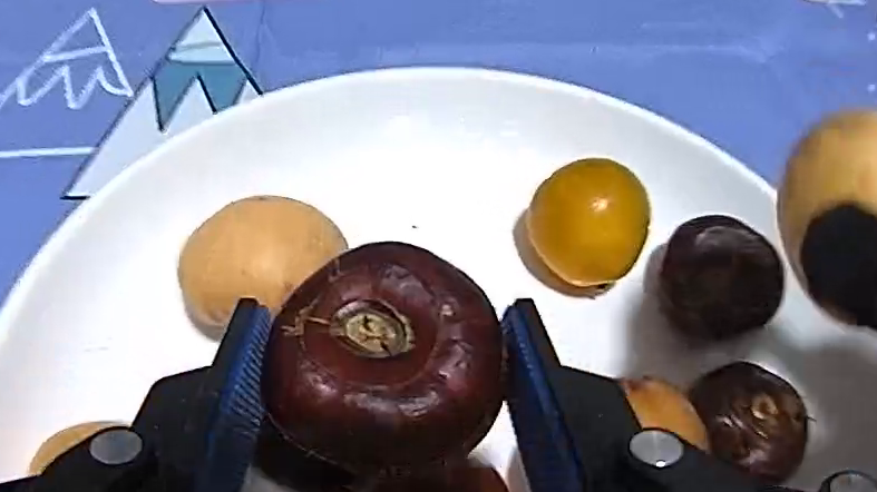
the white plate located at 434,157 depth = 22.2 cm
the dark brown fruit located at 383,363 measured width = 3.8 cm
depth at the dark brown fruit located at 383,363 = 10.5 cm
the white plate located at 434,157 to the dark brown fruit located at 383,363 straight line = 12.3 cm
